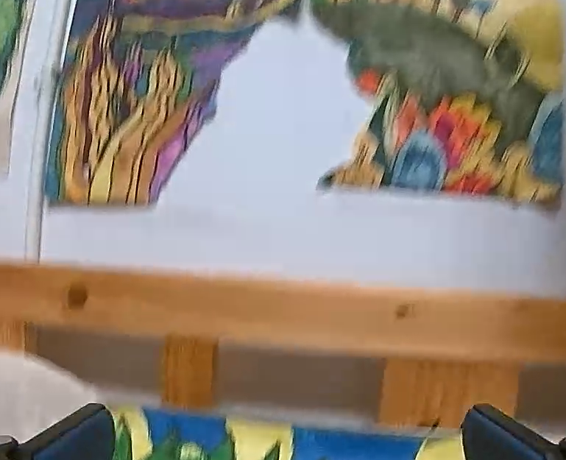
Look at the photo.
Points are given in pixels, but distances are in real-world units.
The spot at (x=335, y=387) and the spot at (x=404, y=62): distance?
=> 30.7 centimetres
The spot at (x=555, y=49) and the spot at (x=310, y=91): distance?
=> 25.2 centimetres
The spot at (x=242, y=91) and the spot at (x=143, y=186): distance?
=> 13.4 centimetres
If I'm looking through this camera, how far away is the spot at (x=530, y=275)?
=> 48.4 centimetres
